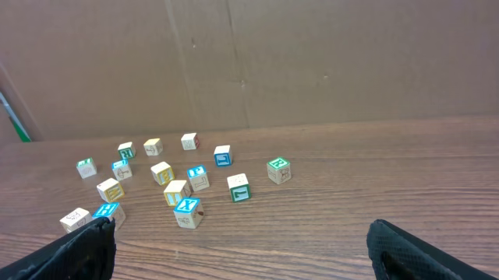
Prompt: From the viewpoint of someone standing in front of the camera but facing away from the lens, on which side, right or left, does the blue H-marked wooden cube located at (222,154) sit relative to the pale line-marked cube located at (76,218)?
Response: Right

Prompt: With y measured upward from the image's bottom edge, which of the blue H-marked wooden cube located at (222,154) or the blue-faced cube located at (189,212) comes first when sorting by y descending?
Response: The blue H-marked wooden cube

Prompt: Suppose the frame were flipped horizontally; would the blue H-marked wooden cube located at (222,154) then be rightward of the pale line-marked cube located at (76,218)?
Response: No

